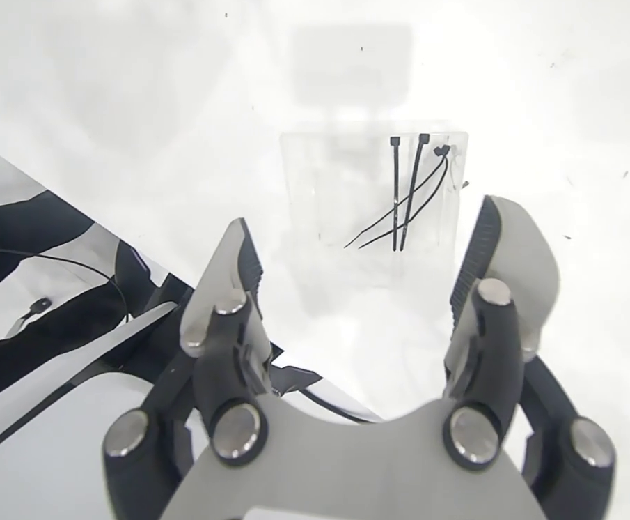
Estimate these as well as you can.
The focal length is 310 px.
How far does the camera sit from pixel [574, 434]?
It's roughly 6.4 centimetres from the lens.
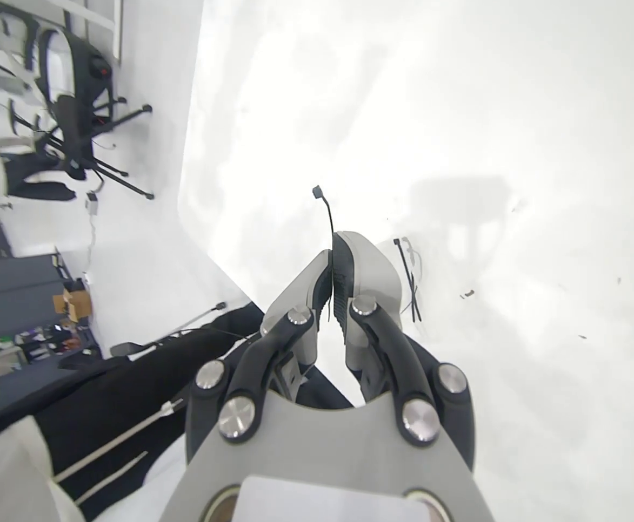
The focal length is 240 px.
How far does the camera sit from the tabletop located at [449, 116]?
It's roughly 18.3 centimetres from the lens.
